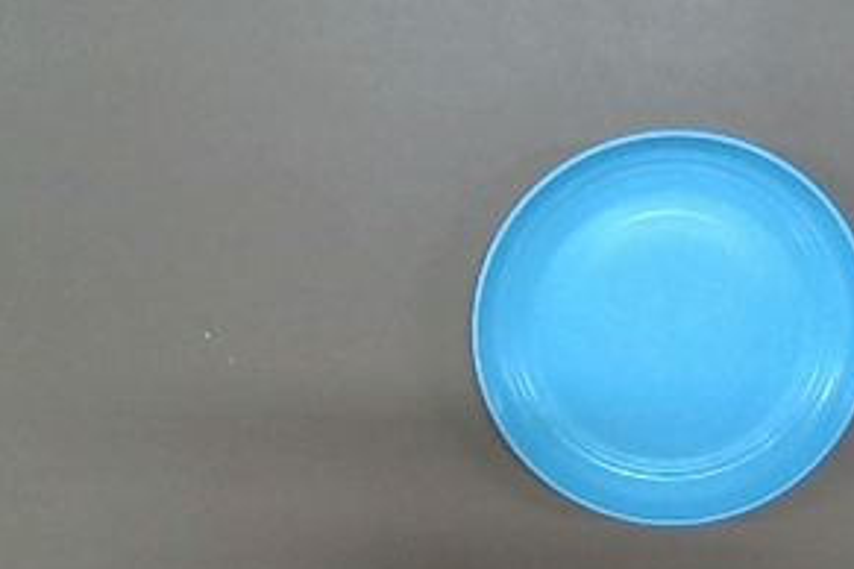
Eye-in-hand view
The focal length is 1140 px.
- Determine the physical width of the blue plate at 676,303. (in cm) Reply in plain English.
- In reality, the blue plate at 676,303 is 19.6 cm wide.
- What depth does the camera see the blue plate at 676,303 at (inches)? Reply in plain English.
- In this image, the depth of the blue plate at 676,303 is roughly 22.7 in.
